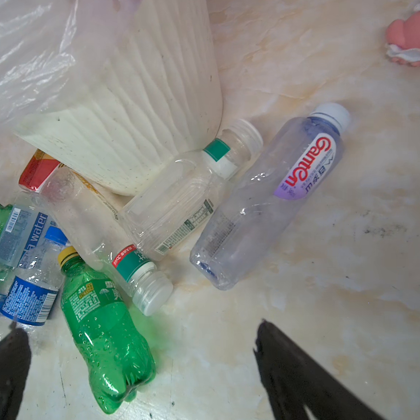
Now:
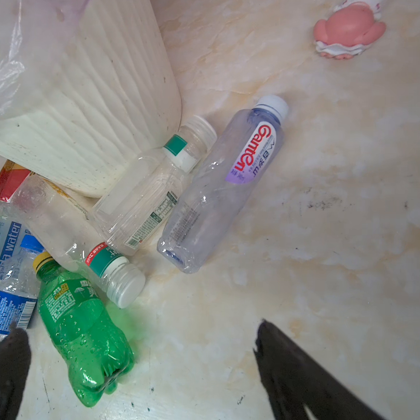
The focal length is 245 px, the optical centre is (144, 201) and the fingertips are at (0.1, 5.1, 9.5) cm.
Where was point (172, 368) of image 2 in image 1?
[196, 385]
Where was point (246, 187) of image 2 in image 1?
[295, 203]
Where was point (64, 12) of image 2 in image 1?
[121, 1]
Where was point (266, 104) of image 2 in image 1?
[325, 113]
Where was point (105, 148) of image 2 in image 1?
[143, 147]
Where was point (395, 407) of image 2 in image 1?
out of view
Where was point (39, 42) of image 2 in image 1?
[92, 34]
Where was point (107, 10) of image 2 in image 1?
out of view
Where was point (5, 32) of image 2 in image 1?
[59, 21]
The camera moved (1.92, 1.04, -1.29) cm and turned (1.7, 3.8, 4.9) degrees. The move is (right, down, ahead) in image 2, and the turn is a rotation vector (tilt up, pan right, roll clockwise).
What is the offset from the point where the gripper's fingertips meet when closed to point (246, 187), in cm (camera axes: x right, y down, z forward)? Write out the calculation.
In image 1: (295, 203)
Lens distortion: small
With the camera's turn undone = (295, 203) rotated by (-1.7, -3.8, -4.9) degrees = (273, 198)
Parallax in x = 273 - 246 = 27 px
Pixels from centre = 273 - 144 = 129 px
Depth = (focal length × move right - pixels from centre × move ahead) / parallax = (245 × 1.92 - 129 × (-1.29)) / 27 = (470.4 - (-166.41)) / 27 = 636.81 / 27 = 23.6 cm
Right of the camera ≈ 9.9 cm
Down from the camera ≈ -1.2 cm
Offset = (right, down, depth) - fingertips = (9.9, -1.2, 23.6) - (0.1, 5.1, 9.5) = (9.8, -6.3, 14.1) cm
Between the fingers? no
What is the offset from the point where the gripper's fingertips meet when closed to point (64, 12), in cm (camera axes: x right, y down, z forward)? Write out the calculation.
In image 1: (121, 1)
Lens distortion: small
With the camera's turn undone = (121, 1) rotated by (-1.7, -3.8, -4.9) degrees = (89, 14)
Parallax in x = 89 - 64 = 25 px
Pixels from centre = 89 - 144 = -55 px
Depth = (focal length × move right - pixels from centre × move ahead) / parallax = (245 × 1.92 - (-55) × (-1.29)) / 25 = (470.4 - 70.95) / 25 = 399.45 / 25 = 16.0 cm
Right of the camera ≈ -5.2 cm
Down from the camera ≈ -11.5 cm
Offset = (right, down, depth) - fingertips = (-5.2, -11.5, 16.0) - (0.1, 5.1, 9.5) = (-5.3, -16.6, 6.5) cm
Between the fingers? no
